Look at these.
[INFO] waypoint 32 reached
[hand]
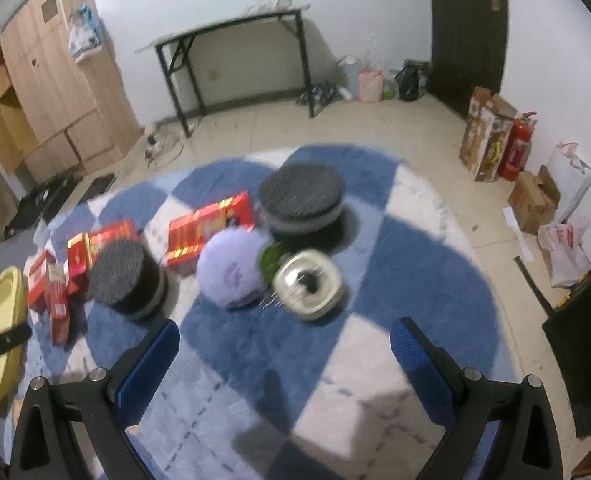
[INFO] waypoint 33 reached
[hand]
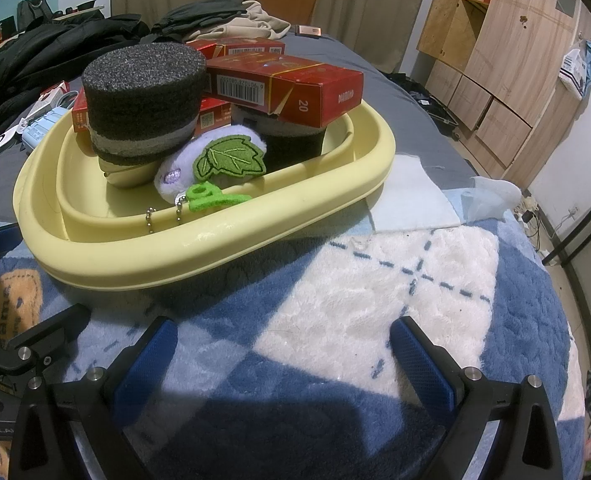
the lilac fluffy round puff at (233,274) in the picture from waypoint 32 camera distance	18.6 centimetres.
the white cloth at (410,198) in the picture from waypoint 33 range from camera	17.5 centimetres.
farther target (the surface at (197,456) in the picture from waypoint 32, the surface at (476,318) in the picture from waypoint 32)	The surface at (476,318) in the picture from waypoint 32.
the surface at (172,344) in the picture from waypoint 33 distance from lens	9.8 centimetres.
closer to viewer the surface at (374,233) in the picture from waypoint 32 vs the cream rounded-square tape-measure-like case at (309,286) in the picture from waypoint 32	The cream rounded-square tape-measure-like case at (309,286) in the picture from waypoint 32.
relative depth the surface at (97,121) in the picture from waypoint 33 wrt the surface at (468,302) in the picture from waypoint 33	-3.4 centimetres.
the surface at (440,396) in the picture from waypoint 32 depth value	6.2 centimetres.
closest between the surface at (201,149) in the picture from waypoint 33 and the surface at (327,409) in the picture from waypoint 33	The surface at (327,409) in the picture from waypoint 33.
